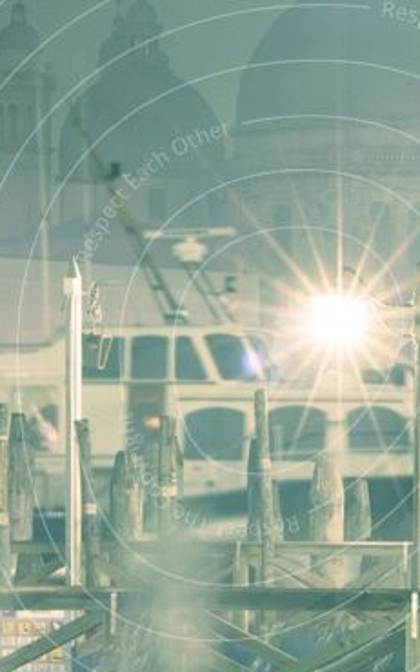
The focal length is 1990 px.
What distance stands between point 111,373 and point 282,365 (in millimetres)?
9922

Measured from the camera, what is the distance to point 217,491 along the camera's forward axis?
6367cm

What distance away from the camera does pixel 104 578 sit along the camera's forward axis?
29774 mm

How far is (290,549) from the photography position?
89.1ft

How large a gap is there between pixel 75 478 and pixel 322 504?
10.0m

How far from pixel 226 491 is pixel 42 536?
9.68 meters

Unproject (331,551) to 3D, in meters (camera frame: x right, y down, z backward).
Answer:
(1.73, 3.06, -28.19)

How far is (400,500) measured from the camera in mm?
64802

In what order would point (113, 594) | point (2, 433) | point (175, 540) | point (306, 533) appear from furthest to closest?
point (306, 533) → point (2, 433) → point (175, 540) → point (113, 594)

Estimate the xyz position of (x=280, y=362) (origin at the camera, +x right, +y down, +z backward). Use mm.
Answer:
(2605, 971, -73081)

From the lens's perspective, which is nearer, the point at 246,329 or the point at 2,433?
the point at 2,433

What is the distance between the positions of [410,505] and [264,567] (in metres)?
35.3

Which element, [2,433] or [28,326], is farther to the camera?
[28,326]

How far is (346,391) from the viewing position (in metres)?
68.3

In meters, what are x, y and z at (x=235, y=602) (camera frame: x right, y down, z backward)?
(0.24, 2.49, -18.53)

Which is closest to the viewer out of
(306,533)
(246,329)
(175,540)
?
(175,540)

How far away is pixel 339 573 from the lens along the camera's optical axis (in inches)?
1414

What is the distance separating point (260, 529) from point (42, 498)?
2753 cm

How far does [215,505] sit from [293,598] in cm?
4549

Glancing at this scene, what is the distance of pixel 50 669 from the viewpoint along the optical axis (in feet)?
79.4

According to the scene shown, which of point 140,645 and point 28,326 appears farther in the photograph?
point 28,326

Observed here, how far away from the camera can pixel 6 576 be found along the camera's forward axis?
30302mm

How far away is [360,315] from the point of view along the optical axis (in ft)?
98.7
